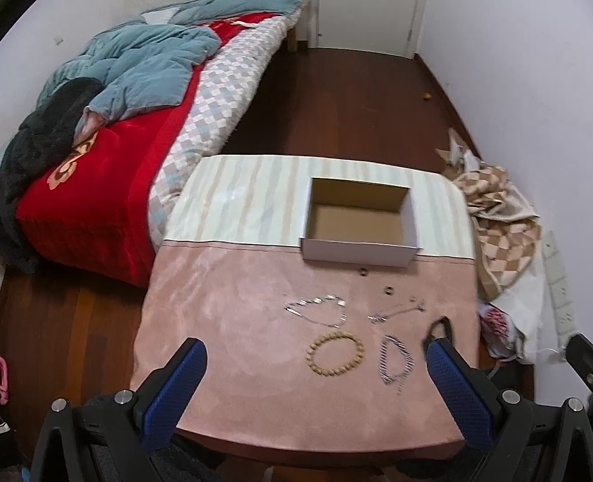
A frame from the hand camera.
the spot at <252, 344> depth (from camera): 38.0 centimeters
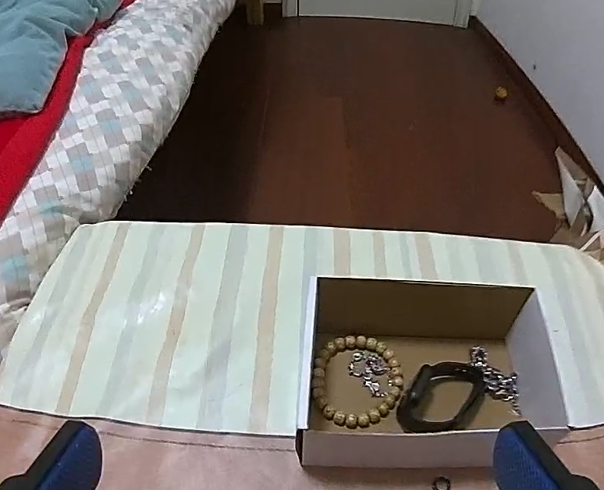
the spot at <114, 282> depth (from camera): 43.5 centimeters
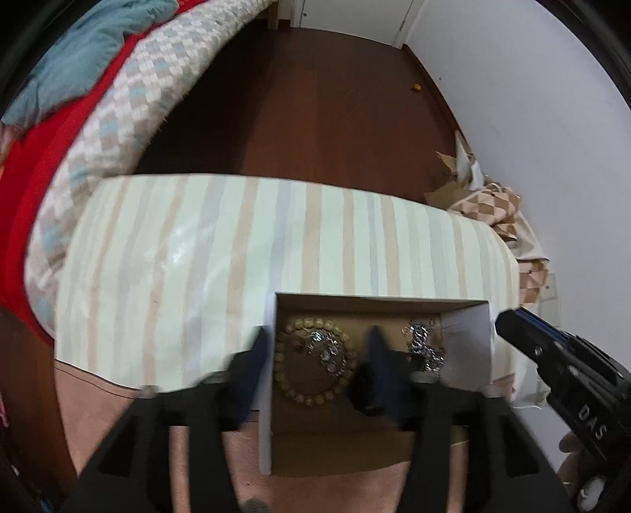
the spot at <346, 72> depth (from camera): 103.7 centimeters
